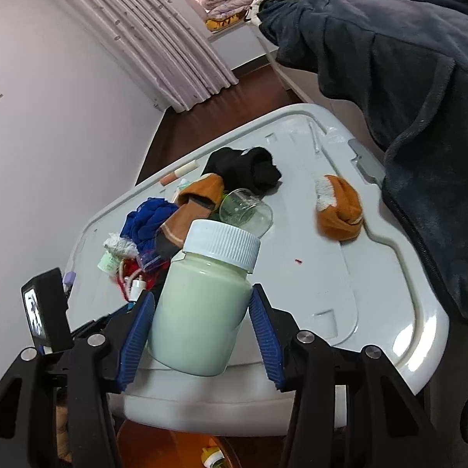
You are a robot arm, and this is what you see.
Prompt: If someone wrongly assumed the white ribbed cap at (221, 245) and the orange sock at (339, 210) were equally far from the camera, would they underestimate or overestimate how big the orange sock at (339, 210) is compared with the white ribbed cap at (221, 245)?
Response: underestimate

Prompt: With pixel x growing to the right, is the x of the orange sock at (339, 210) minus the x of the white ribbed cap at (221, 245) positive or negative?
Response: positive

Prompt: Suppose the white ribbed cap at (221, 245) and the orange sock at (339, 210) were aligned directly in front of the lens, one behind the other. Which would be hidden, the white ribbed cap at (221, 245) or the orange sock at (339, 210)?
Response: the orange sock

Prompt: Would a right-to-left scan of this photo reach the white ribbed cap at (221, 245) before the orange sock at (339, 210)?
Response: no

